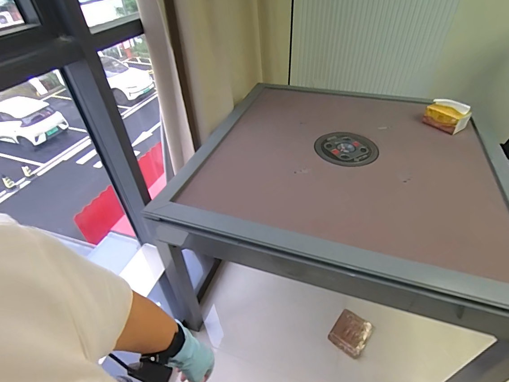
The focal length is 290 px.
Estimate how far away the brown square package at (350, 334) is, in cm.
133.3
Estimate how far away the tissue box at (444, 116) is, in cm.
116.0
